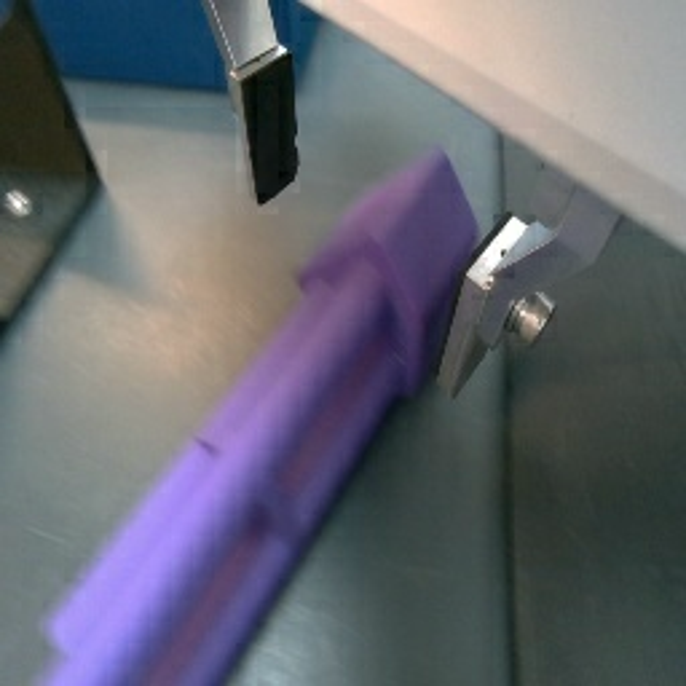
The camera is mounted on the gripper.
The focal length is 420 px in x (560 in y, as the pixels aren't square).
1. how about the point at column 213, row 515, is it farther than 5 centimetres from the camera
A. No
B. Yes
B
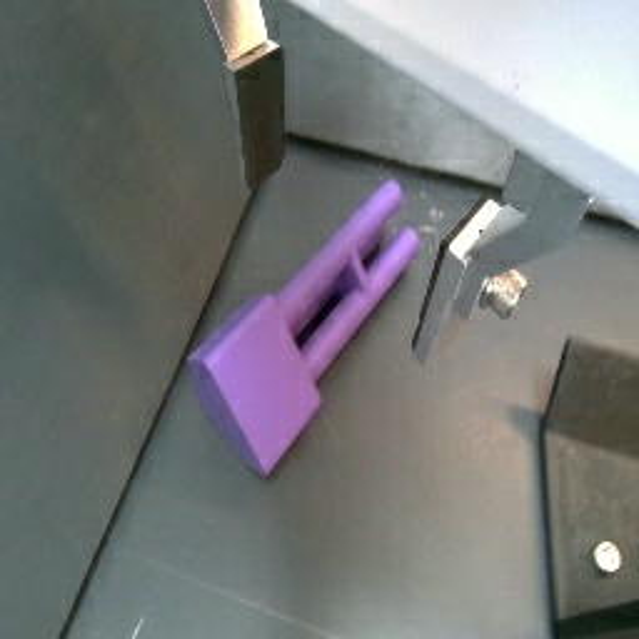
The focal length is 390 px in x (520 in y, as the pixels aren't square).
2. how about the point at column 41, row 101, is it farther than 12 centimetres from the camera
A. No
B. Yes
B
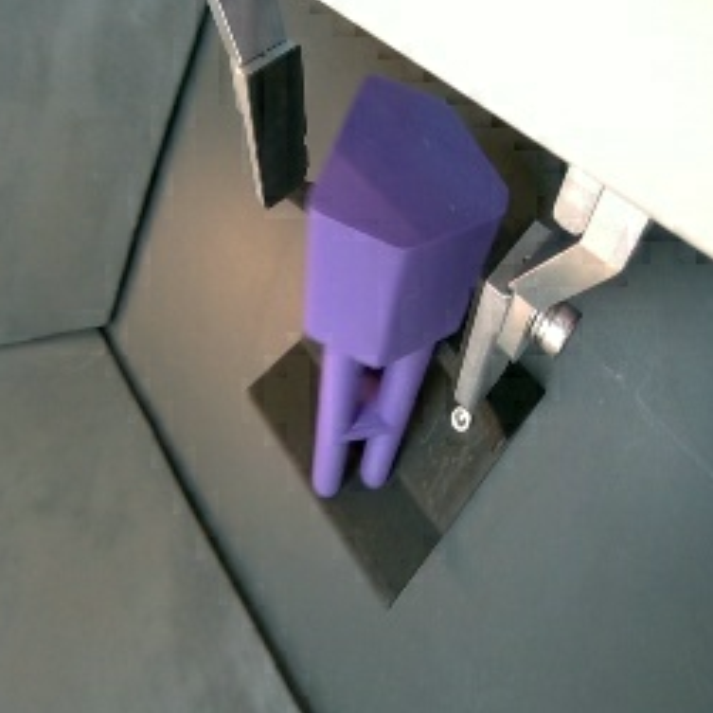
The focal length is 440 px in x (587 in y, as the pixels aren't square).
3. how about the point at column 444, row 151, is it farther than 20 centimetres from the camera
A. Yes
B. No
B
